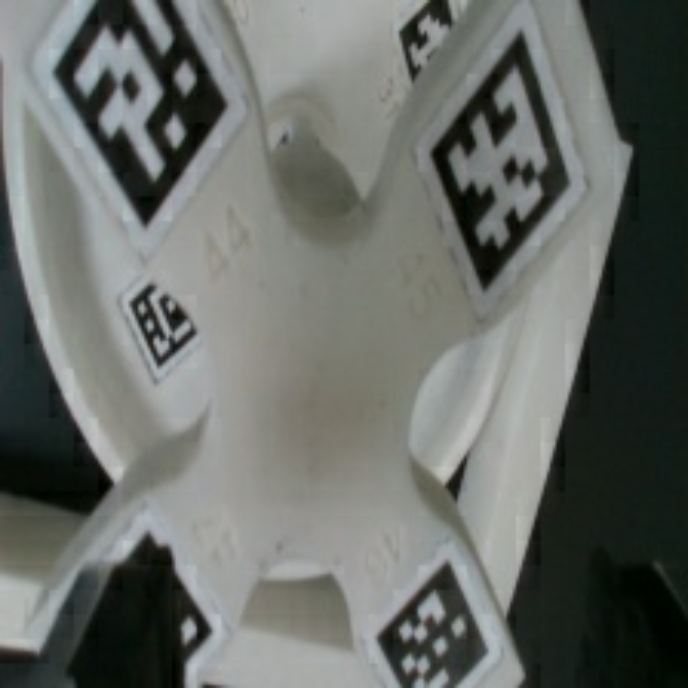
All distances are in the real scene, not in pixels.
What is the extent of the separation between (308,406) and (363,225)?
23 millimetres

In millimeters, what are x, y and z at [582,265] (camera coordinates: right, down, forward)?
(95, -17, 198)

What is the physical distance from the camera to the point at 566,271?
0.651ft

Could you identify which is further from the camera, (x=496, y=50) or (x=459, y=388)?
(x=459, y=388)

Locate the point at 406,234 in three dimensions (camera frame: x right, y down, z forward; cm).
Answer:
(1.1, -1.1, 9.3)

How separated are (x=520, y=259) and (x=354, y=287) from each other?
0.033m

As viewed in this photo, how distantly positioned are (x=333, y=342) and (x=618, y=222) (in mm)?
188

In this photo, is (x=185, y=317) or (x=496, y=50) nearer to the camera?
(x=496, y=50)

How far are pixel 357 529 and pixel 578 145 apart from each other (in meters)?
0.062

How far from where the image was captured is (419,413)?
0.234 m

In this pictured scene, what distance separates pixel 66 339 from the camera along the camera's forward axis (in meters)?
0.187

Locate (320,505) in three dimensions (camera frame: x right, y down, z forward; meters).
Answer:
(-0.006, 0.020, 0.104)

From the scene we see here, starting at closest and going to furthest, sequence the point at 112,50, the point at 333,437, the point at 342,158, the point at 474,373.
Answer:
the point at 112,50, the point at 333,437, the point at 342,158, the point at 474,373

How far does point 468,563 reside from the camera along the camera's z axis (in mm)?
112

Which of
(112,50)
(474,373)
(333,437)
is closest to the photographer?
(112,50)

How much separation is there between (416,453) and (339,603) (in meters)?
0.060

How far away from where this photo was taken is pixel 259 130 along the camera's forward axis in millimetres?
85

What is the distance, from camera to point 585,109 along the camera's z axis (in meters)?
0.091

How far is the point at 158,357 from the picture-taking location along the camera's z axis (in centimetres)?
20.9

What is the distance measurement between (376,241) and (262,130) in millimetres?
24

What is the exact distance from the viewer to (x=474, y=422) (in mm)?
222

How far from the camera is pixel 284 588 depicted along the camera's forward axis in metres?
0.242

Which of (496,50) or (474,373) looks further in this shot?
(474,373)
